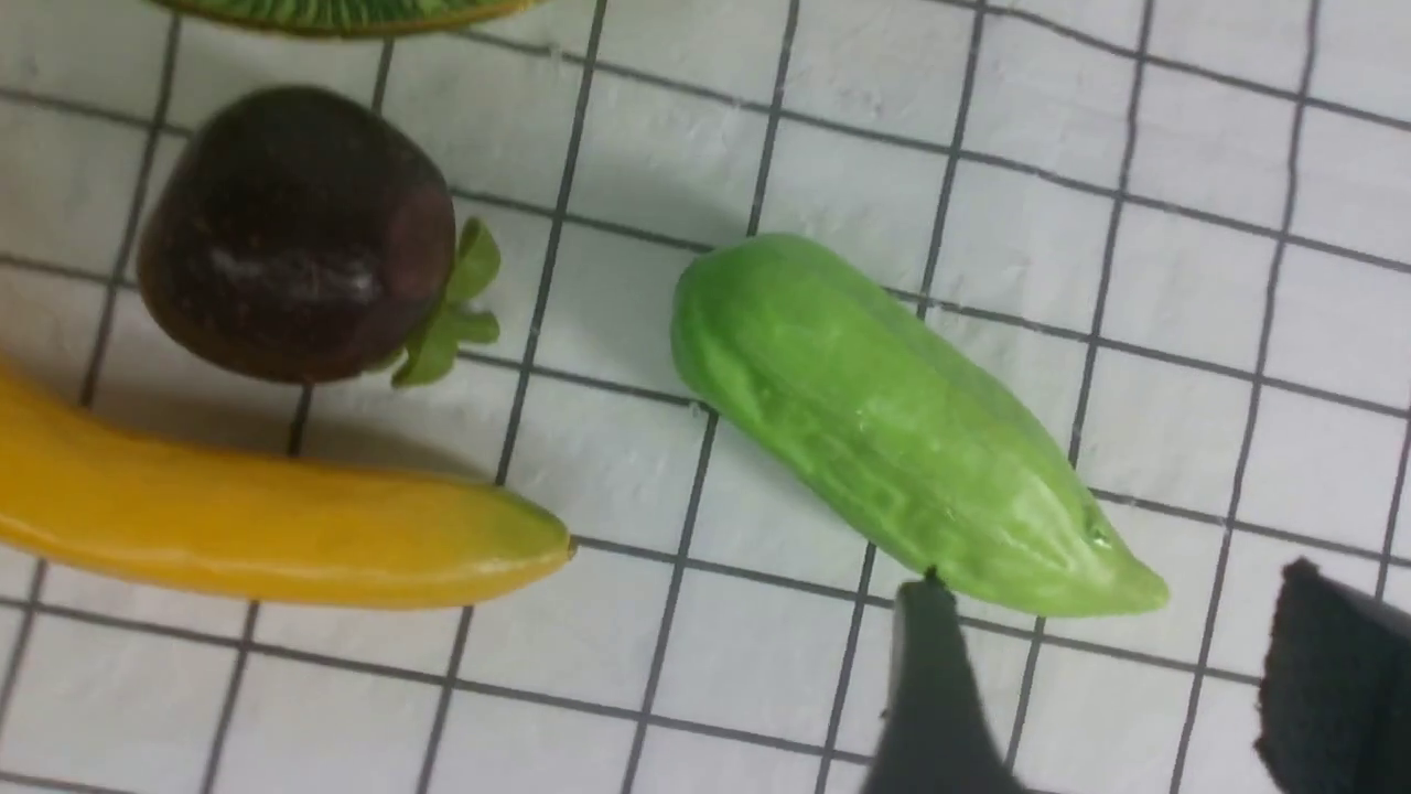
The bumpy light-green gourd: how wide in cm? Use a full sentence.
=> Width-wise, the bumpy light-green gourd comes in at 4.6 cm.
How far off is the bumpy light-green gourd from whoever took this picture in cm? Use a full sentence.
=> The z-distance from the camera to the bumpy light-green gourd is 21.3 cm.
Give me the longest visible dimension of the bumpy light-green gourd. [cm] Use a full sentence.
=> The longest visible dimension of the bumpy light-green gourd is 12.7 cm.
